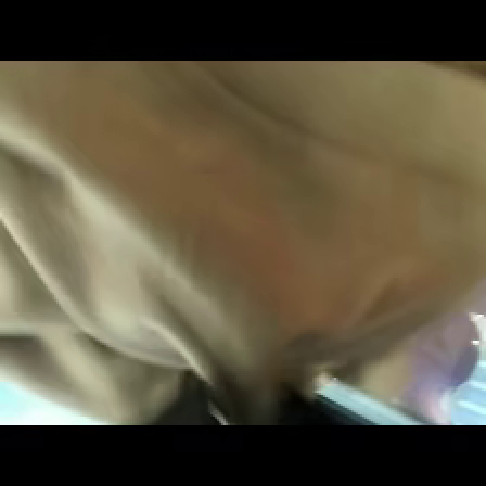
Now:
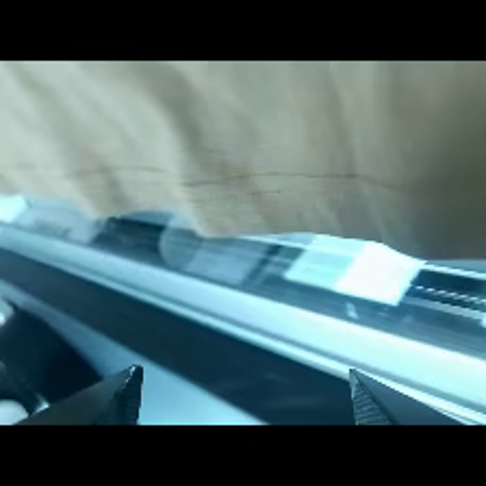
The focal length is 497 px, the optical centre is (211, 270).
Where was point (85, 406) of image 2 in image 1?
on the gripper
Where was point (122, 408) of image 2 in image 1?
on the gripper
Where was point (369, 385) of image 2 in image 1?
on the gripper
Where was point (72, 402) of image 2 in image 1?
on the gripper
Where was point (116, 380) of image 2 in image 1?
on the gripper
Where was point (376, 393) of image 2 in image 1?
on the gripper
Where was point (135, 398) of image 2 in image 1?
on the gripper
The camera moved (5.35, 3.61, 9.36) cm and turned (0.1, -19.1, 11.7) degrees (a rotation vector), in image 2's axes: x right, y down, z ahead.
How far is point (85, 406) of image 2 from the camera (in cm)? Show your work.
In image 1: it moves with the camera, so can't triangulate
Estimated depth ≈ 12.6 cm
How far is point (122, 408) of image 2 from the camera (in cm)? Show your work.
In image 1: it moves with the camera, so can't triangulate
Estimated depth ≈ 14.6 cm
